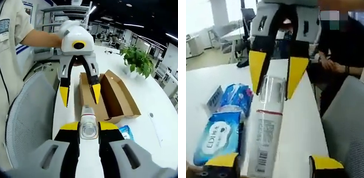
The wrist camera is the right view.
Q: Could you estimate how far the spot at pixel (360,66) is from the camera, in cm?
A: 83.3
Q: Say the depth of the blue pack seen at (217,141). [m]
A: 0.293
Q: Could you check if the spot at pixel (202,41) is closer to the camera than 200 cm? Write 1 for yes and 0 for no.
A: 0
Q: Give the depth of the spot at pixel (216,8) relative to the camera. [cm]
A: 356.3
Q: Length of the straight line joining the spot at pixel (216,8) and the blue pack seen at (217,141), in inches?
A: 184.9
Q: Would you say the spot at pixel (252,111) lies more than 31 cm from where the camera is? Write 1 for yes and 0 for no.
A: 1
